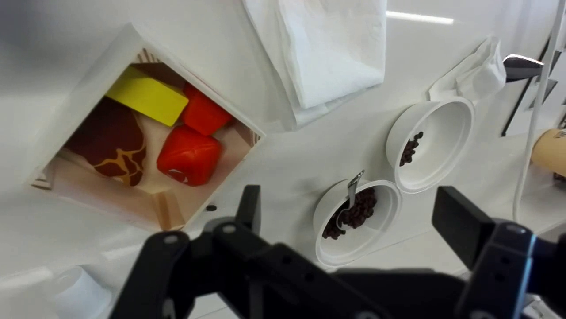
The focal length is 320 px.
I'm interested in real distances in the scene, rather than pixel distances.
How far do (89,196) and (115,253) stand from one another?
119 millimetres

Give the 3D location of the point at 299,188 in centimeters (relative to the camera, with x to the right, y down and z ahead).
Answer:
(1.9, 3.8, 44.7)

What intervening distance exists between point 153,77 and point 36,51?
8.0 centimetres

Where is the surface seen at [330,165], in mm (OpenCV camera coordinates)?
(62, 7, 452)

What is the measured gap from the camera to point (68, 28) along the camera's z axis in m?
0.242

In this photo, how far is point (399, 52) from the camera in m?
0.411

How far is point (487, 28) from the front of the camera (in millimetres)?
469

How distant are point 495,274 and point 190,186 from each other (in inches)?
11.74

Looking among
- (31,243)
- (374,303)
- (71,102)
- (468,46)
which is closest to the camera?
(374,303)

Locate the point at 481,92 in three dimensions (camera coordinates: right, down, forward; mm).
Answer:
(303, -105, 502)

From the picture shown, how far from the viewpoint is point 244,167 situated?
38.3 centimetres

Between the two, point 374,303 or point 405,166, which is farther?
point 405,166

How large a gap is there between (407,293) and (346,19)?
1.007 feet

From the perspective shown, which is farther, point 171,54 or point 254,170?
point 254,170

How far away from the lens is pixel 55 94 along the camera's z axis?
0.848 feet

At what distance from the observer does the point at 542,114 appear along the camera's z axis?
2.210 ft

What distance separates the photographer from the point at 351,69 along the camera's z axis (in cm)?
35.5

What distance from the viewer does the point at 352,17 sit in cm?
33.5

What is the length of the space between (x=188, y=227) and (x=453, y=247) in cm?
31.2

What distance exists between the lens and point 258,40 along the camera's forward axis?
315 millimetres

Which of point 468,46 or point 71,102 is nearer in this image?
point 71,102

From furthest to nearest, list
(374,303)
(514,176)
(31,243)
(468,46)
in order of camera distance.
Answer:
(514,176) → (468,46) → (31,243) → (374,303)

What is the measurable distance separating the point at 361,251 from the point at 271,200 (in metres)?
0.177
